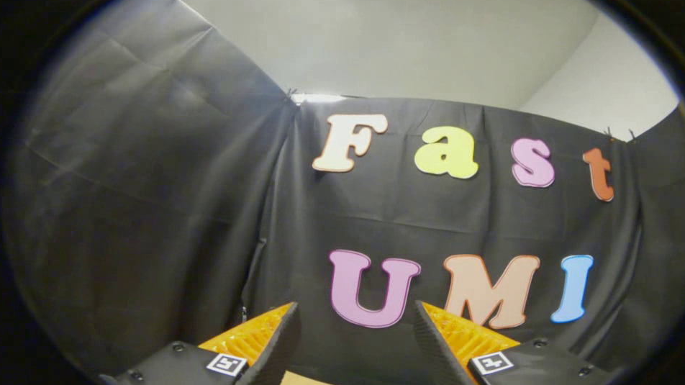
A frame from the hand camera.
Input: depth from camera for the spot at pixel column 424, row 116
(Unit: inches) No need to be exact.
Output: 36 inches
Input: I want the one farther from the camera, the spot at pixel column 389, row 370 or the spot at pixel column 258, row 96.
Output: The spot at pixel column 258, row 96
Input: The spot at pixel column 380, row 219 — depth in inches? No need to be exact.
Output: 32 inches
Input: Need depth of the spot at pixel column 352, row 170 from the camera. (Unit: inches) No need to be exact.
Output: 36 inches
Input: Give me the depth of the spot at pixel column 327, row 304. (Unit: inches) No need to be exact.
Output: 31 inches
